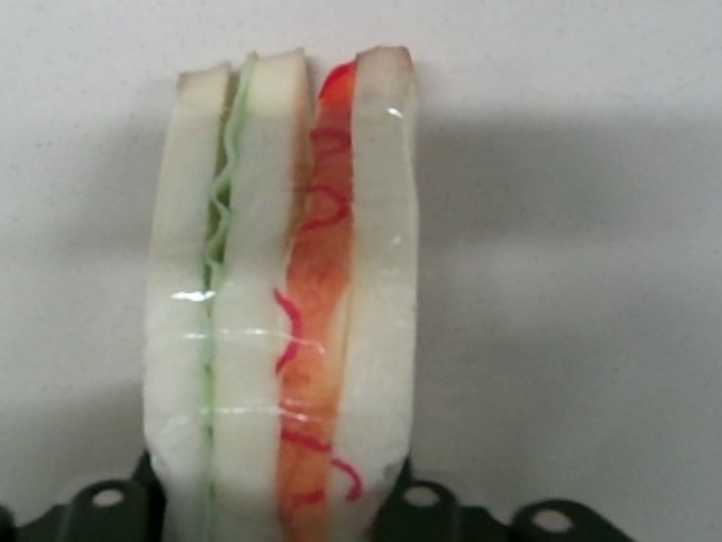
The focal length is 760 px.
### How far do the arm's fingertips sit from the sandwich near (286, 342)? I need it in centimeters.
Around 5.0 centimeters to the sandwich near (286, 342).

